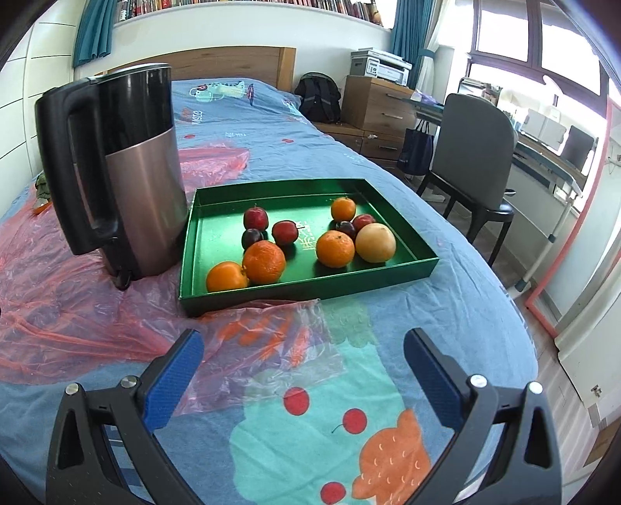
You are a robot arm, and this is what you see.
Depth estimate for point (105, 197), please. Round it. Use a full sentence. Looking through the camera, point (105, 197) is about 0.16 m away.
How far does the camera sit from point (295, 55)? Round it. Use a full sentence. From the viewpoint of this photo, point (295, 55) is 1.26 m away.
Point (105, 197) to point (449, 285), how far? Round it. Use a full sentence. Point (105, 197) and point (449, 285) sit about 0.40 m from each other.
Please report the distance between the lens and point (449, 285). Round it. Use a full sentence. Along the camera's viewing axis, point (449, 285) is 0.26 m out.
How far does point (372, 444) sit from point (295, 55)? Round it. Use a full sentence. Measured point to point, point (295, 55) and point (372, 444) are 1.98 m apart.
